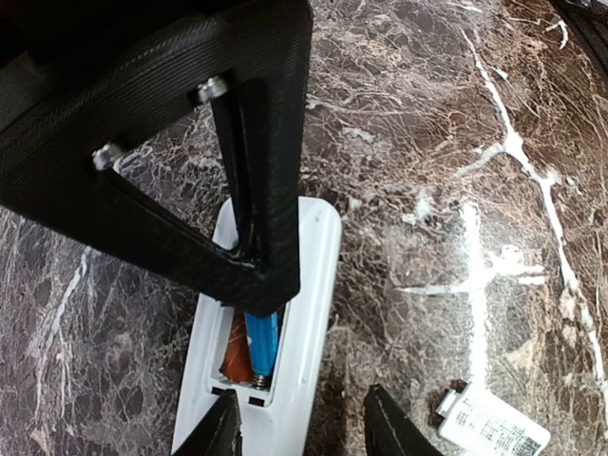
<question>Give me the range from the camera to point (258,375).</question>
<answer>10.3 cm</answer>
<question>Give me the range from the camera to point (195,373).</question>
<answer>10.4 cm</answer>
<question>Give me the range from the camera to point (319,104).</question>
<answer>16.2 cm</answer>
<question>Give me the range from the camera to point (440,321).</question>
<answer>11.7 cm</answer>
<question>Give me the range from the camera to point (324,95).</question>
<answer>16.4 cm</answer>
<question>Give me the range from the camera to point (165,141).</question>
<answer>16.7 cm</answer>
